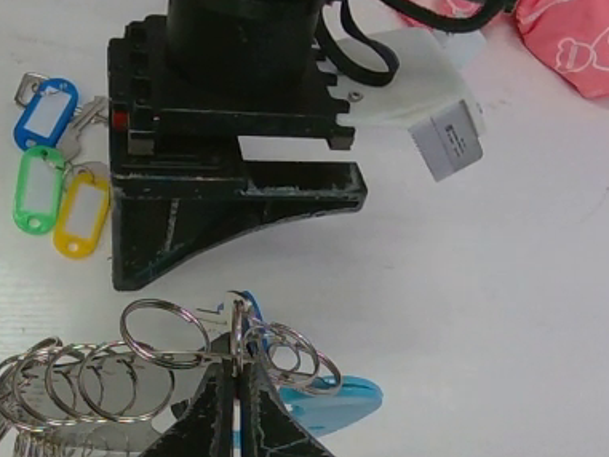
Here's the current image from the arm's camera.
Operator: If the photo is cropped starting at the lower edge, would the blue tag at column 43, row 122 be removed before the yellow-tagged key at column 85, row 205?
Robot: no
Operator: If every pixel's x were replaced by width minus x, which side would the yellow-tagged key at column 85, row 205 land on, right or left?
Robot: right
